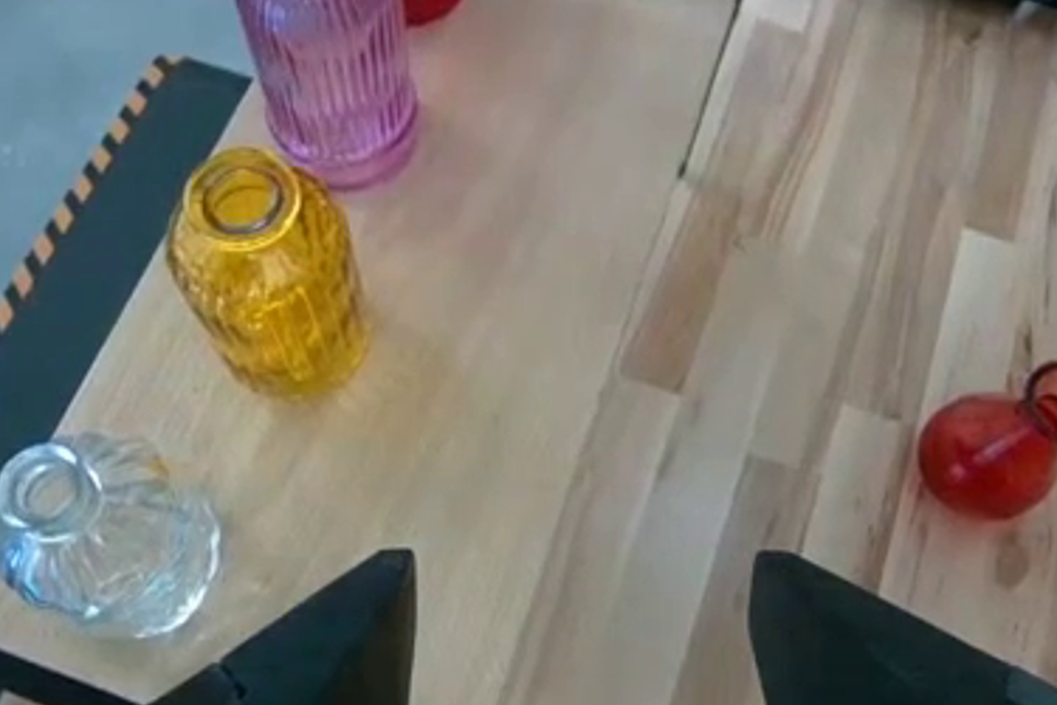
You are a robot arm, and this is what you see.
Query: From this photo, how wide is the yellow vase at (260, 232)? Give it in centimeters. Spell it out.
Result: six centimetres
Query: Depth reading at the pink vase at (322, 15)? Give it in centimeters. Spell it out.
Result: thirty-three centimetres
